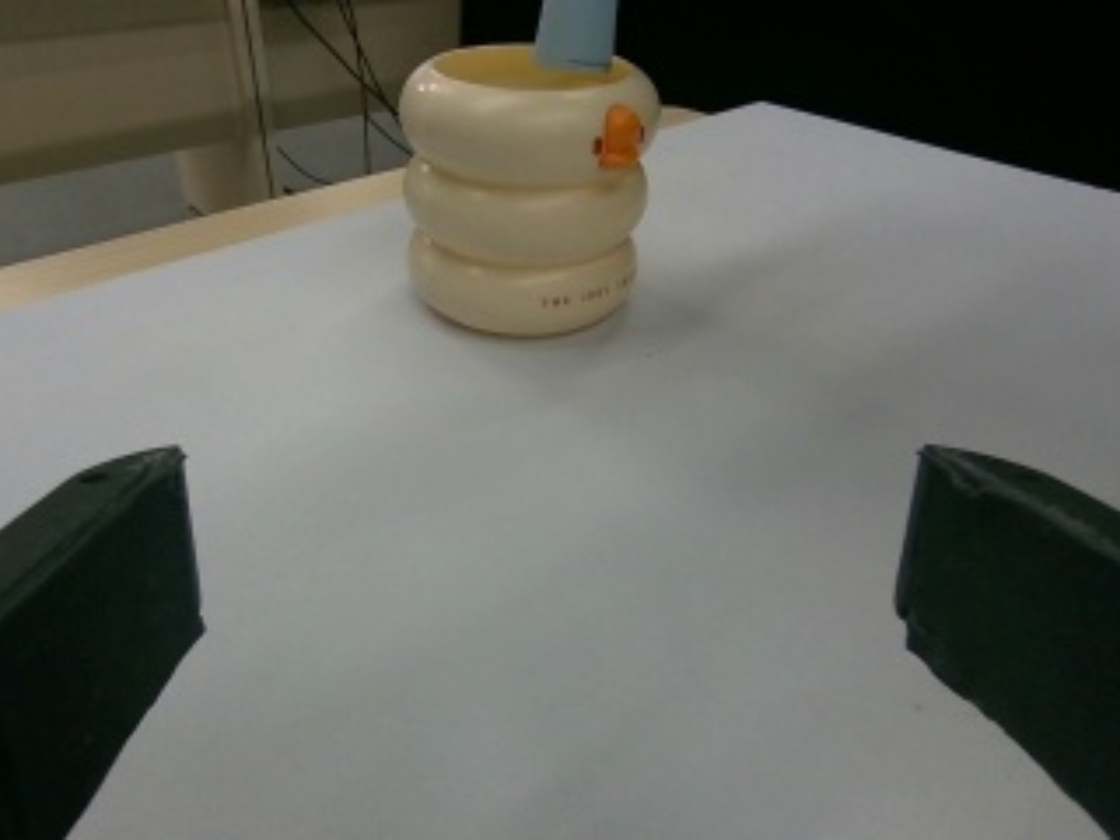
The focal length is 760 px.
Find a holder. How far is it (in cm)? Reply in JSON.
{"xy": [526, 180], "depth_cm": 27.9}
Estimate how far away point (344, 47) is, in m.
1.730
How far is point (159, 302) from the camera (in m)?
0.344
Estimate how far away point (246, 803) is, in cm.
16.7
